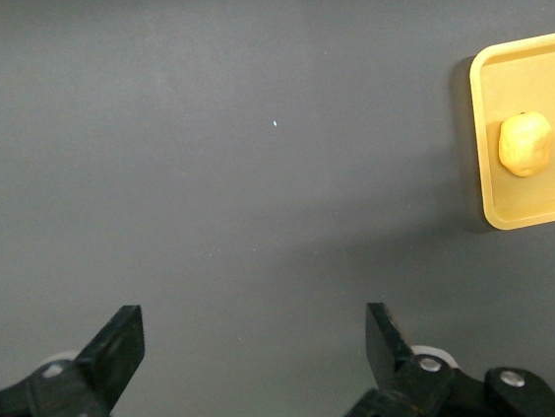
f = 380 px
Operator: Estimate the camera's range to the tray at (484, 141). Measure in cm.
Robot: Maybe 53.7cm.
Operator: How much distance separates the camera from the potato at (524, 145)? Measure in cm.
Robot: Maybe 51.4cm.
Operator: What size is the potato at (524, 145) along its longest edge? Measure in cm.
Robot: Maybe 9.0cm.
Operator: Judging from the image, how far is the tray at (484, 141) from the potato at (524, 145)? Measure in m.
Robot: It's about 0.048m.
